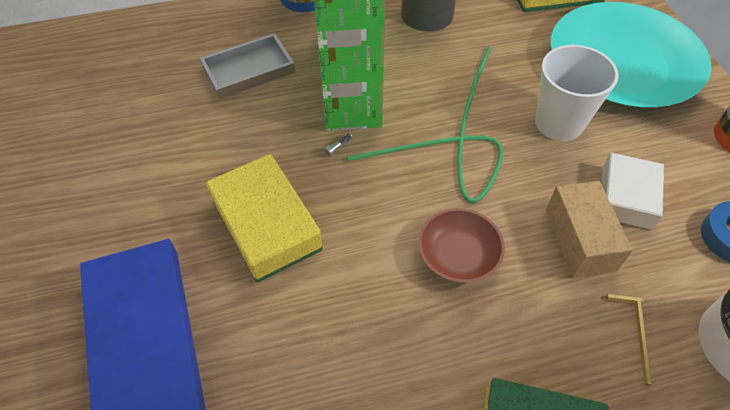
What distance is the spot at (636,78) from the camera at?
about 27.7 inches
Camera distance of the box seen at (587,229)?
about 21.2 inches
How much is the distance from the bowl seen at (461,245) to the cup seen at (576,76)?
about 9.4 inches
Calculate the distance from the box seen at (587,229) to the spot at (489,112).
about 7.9 inches
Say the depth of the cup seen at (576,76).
about 25.4 inches
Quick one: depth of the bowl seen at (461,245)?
about 22.6 inches
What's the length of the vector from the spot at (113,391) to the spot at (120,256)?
about 5.0 inches
